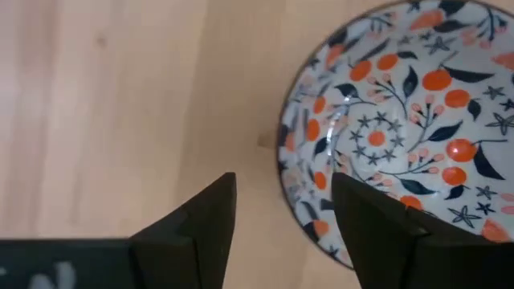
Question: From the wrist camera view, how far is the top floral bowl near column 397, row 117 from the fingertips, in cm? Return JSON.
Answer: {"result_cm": 9.7}

